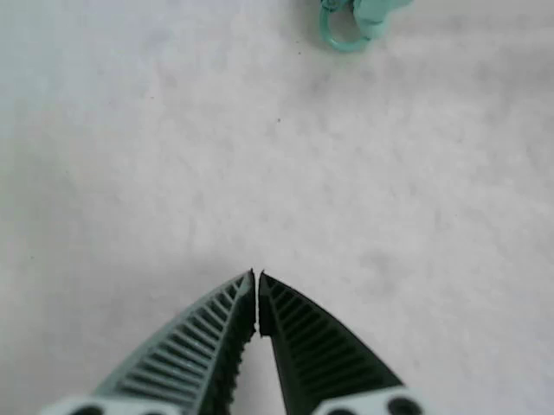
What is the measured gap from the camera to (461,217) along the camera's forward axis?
0.614 ft

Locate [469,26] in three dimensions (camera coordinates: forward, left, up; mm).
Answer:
(201, -99, 93)

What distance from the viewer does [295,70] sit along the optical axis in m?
0.206

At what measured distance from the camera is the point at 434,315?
0.593 feet

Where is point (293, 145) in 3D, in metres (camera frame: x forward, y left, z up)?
(0.200, -0.009, 0.032)

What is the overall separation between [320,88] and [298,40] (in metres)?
0.030

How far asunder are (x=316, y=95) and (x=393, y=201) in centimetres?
6.7

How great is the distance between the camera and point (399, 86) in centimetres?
20.0

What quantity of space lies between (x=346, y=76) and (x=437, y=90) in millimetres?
46

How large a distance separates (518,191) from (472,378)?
89 millimetres

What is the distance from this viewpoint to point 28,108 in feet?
0.717

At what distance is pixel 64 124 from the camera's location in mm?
214

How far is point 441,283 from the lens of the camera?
0.183 meters

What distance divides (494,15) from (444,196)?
0.322ft

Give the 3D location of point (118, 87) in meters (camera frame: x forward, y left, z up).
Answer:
(0.215, 0.086, 0.066)

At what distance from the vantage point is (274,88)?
20.6 cm

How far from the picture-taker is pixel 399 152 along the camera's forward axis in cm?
19.5

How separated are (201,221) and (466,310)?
13.2 cm
